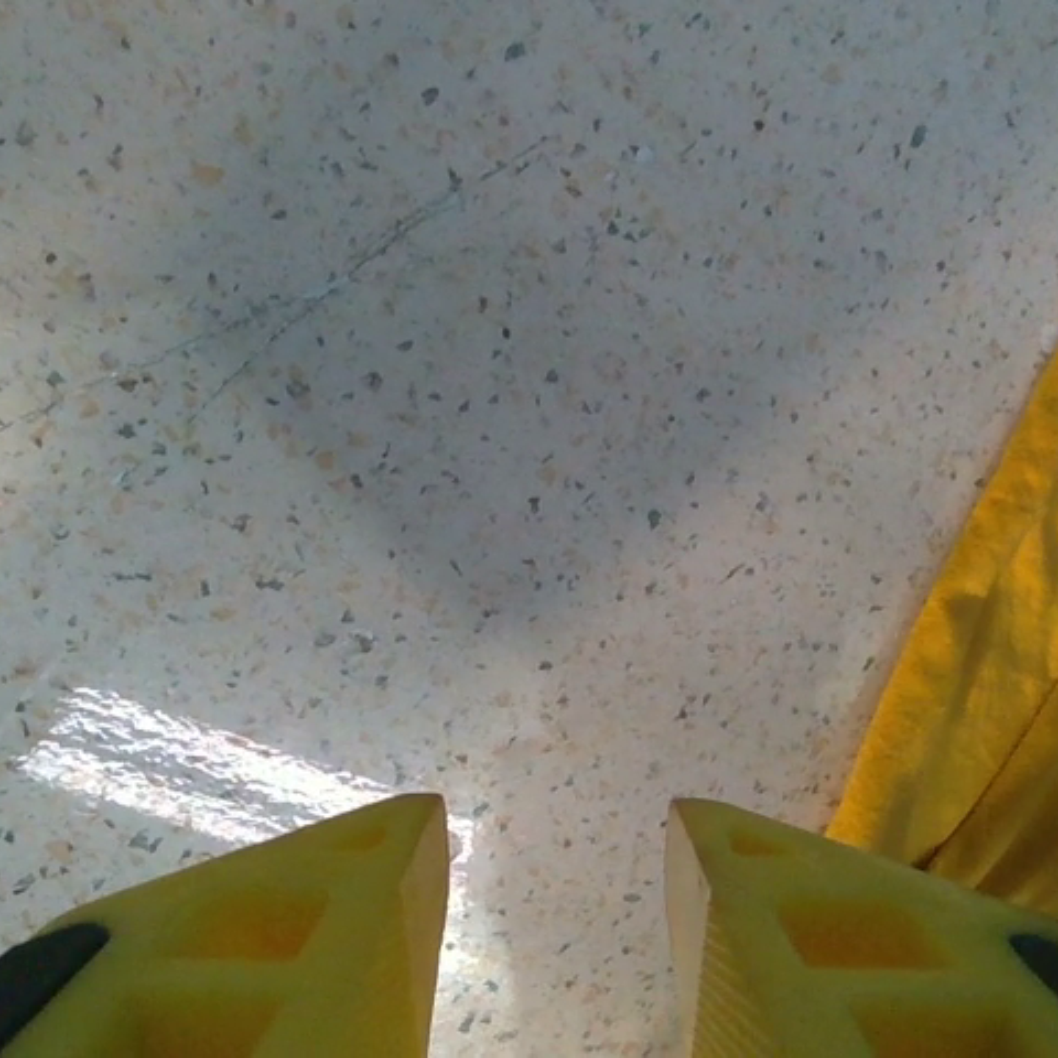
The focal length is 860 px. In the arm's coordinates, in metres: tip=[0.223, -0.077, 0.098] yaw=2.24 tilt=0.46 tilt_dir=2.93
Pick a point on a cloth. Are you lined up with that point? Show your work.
Cloth: pixel (1056, 750)
Spot straight below the gripper: (404, 623)
Error right in the image ~ 0.177 m
Error up in the image ~ -0.053 m
Image right, in the arm's axes = (cos(yaw), sin(yaw)) = (cos(2.24), sin(2.24)) = (-0.620, 0.784)
Image up, in the arm's axes = (-sin(yaw), cos(yaw)) = (-0.784, -0.620)
Move = error right * image right + error up * image up = 0.177 * (-0.620, 0.784) + (-0.053) * (-0.784, -0.620) = (-0.068, 0.172) m
Target = tip + move = (0.223, -0.077) + (-0.068, 0.172) = (0.155, 0.095) m
Length of the move = sqrt((-0.068)**2 + 0.172**2) = 0.185 m
Lined up (within 0.02 m)? 0.185 >= 0.02, so no
